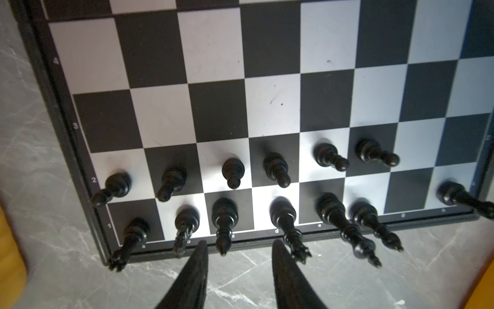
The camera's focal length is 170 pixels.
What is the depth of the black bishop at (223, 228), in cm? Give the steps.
Actual size ≈ 3.8 cm
Endpoints: (220, 254), (227, 197)
Size in the image = √((227 - 220)² + (254 - 197)²) = 57 px
Distance = focal length · actual size / size in the image = 170 · 3.8 / 57 = 11.3 cm
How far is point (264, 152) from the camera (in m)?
0.122
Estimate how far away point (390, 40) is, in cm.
10.9
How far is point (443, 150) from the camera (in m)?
0.131
